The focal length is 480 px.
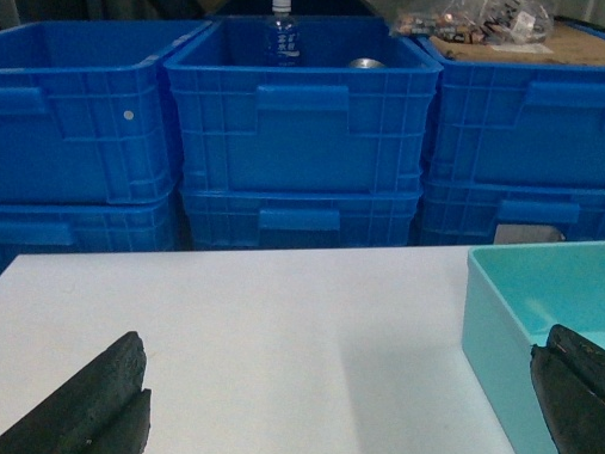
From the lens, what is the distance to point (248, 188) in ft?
2.02

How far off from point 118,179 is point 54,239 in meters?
0.12

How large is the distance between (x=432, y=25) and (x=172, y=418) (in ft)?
2.19

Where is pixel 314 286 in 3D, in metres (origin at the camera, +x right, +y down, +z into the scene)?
(0.013, 0.065, 0.532)

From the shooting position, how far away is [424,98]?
558 millimetres

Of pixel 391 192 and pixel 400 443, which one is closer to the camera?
pixel 400 443

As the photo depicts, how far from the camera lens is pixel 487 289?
36.9 cm

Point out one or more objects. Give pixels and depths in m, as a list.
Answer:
- white table (269, 349): 0.450 m

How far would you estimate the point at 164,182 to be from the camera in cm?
59.0

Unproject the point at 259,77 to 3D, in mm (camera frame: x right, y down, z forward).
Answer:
(-47, -166, 537)

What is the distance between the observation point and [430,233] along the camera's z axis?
691 mm

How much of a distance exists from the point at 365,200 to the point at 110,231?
1.039ft

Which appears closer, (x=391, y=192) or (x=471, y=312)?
(x=471, y=312)

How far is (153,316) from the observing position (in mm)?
491

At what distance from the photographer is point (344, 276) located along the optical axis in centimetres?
54.7

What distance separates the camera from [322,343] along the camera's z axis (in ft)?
1.49

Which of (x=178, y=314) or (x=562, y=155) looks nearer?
(x=178, y=314)

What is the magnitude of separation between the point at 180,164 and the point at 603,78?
528 millimetres
